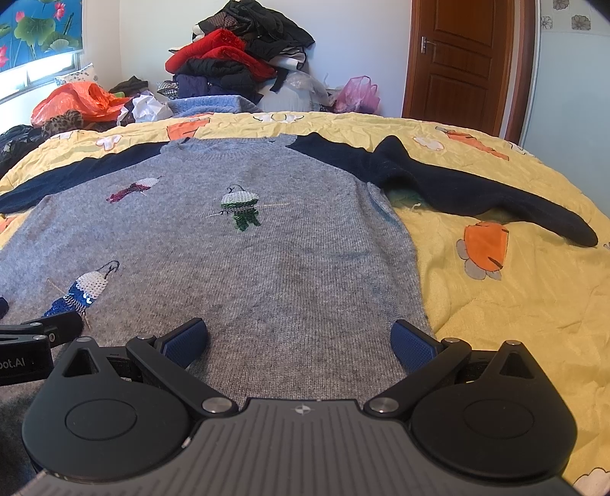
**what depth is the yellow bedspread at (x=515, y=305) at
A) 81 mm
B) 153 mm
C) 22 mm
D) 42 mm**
B)

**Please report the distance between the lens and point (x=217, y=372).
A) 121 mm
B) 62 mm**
A)

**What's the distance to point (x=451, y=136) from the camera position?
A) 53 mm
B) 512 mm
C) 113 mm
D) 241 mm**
B)

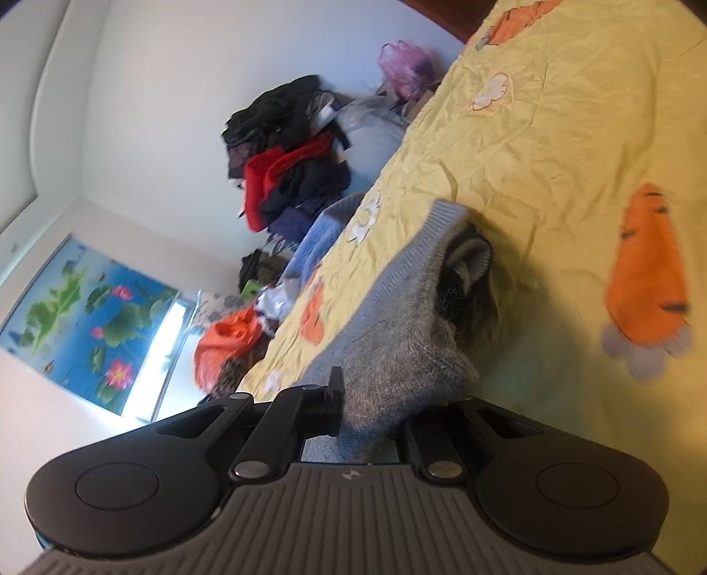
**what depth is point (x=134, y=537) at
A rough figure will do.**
31 mm.

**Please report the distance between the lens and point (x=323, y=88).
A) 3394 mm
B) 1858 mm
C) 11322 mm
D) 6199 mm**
B)

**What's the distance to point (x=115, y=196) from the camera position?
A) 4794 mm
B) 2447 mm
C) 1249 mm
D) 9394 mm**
B)

